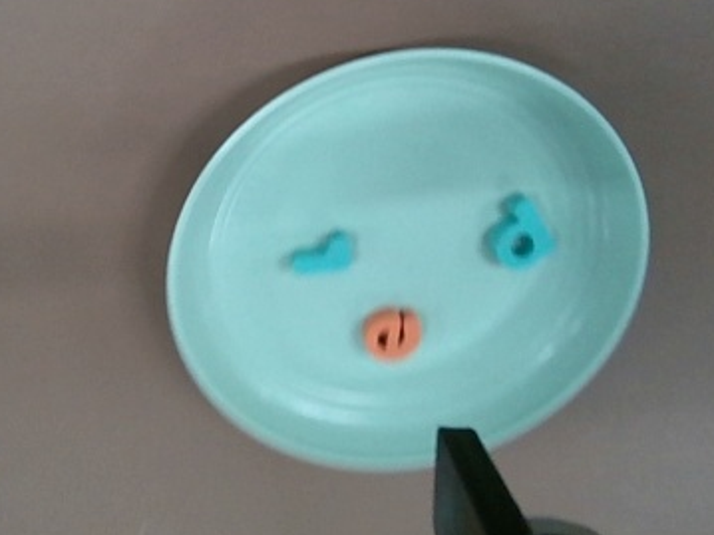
**Left or right of the claw is the green plate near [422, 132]?**
right

**If the hand keeps moving straight where it points, how far until the fingertips are level with the green plate? Answer in centimeters.**
15.4 cm

**Up or down in my own frame, to aim at the green plate?**
up

